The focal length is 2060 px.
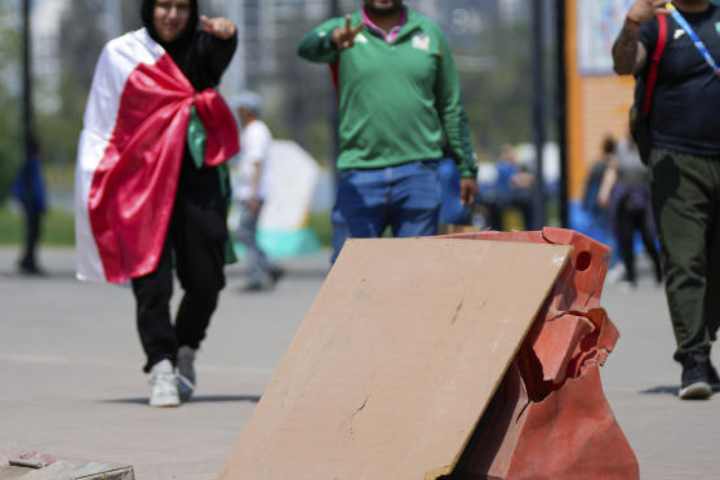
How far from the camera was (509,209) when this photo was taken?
3236cm

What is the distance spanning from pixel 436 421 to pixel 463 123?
3578 millimetres

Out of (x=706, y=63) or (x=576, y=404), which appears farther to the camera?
(x=706, y=63)

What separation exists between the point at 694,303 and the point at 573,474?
3.35 meters

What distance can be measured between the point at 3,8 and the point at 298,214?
47191 mm

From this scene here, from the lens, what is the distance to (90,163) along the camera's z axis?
30.9 ft

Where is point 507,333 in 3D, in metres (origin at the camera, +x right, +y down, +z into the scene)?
(0.43, 0.27, 6.06)

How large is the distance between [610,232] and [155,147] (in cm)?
1159

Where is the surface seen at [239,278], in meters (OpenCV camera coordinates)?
(-1.38, 0.44, 23.50)

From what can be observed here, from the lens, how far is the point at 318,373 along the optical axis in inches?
256

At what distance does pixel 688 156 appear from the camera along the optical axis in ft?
30.7

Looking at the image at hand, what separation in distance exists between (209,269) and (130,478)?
3.29m

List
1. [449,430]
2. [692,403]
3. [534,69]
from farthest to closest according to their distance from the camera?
[534,69], [692,403], [449,430]

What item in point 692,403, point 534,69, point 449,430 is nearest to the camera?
point 449,430

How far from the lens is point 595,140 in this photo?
25781mm

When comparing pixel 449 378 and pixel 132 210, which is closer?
pixel 449 378

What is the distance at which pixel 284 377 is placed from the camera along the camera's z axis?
21.6 ft

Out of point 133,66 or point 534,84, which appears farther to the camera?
point 534,84

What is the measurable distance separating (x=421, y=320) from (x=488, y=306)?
10.9 inches

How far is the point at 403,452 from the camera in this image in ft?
20.0

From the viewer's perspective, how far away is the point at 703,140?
30.7ft

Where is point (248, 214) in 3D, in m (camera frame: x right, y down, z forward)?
(-1.06, -0.24, 19.58)

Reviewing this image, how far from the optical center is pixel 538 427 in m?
6.04
